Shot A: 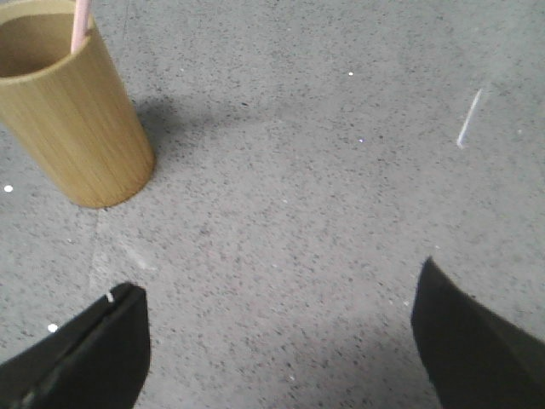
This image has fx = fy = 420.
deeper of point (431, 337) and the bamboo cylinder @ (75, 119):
bamboo cylinder @ (75, 119)
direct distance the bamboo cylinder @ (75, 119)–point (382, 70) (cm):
27.7
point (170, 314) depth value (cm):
28.8
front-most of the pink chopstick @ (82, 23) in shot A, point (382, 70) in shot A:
pink chopstick @ (82, 23) in shot A
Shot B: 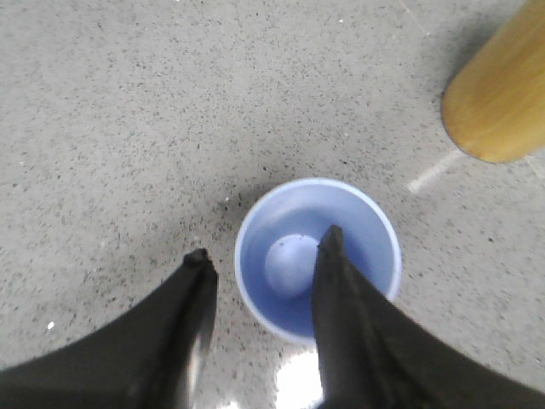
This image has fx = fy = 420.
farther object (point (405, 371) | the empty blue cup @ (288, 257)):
empty blue cup @ (288, 257)
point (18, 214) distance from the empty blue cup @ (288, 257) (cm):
19.5
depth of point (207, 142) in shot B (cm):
31.9
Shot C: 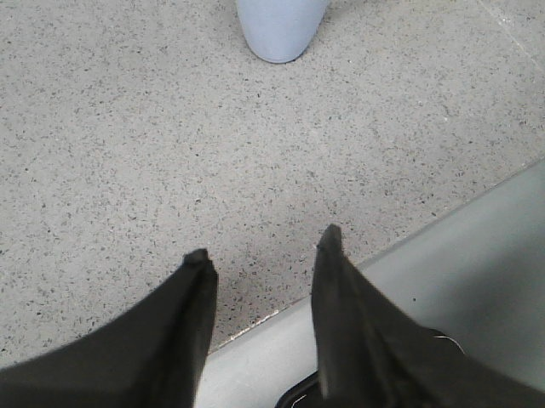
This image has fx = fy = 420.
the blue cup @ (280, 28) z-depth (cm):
30.6
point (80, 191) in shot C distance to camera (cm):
30.9
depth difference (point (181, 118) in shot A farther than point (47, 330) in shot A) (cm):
9.6
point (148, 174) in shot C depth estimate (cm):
31.6
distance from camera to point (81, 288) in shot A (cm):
30.2
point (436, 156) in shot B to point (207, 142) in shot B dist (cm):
17.4
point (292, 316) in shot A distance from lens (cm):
28.1
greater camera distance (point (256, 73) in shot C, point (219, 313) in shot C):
point (256, 73) in shot C
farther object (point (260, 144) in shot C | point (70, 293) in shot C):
point (260, 144) in shot C
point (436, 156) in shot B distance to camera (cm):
32.0
